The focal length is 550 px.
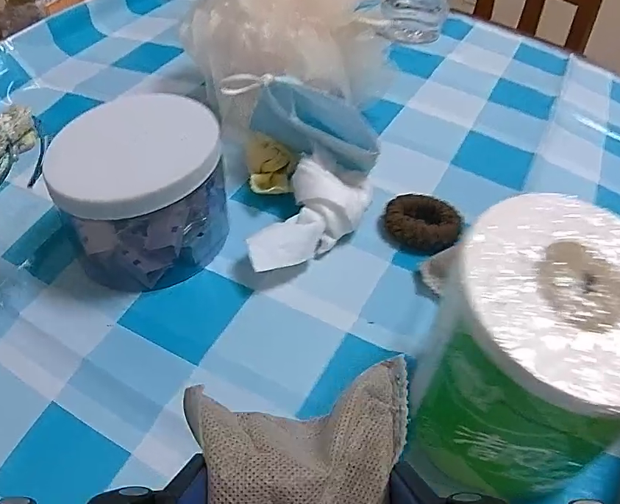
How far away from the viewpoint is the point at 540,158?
1.324ft

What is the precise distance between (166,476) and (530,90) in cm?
45.5

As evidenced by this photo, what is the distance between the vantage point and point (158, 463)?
231 millimetres

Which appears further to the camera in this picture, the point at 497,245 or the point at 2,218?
the point at 2,218

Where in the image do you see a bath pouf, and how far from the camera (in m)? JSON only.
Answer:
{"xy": [285, 20], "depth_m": 0.355}

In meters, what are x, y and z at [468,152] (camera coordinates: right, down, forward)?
(0.119, -0.078, 0.400)

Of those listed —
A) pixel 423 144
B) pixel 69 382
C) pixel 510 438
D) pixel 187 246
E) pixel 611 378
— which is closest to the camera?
pixel 611 378

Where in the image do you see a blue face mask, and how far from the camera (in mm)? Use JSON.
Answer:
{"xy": [315, 123], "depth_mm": 329}

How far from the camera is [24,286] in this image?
0.302 m

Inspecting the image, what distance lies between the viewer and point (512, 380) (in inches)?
6.52

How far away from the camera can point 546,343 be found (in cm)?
16.5

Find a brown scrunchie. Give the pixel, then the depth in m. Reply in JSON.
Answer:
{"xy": [423, 218], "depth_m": 0.341}

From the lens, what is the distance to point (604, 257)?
193 mm

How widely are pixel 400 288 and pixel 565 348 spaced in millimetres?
147

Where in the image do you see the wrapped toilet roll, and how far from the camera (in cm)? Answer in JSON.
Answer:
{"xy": [550, 347], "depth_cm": 16.4}

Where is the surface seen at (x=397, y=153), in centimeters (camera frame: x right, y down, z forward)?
(6.3, -7.3, 39.4)

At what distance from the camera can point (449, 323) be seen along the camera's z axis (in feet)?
0.641

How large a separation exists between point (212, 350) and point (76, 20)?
0.442 meters

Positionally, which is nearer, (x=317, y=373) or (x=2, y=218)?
(x=317, y=373)

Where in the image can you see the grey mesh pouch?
(296, 476)

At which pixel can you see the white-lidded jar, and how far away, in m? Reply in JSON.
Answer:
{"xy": [134, 189], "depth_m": 0.254}

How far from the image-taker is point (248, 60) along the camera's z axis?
0.354 m

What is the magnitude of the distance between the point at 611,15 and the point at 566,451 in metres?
2.063
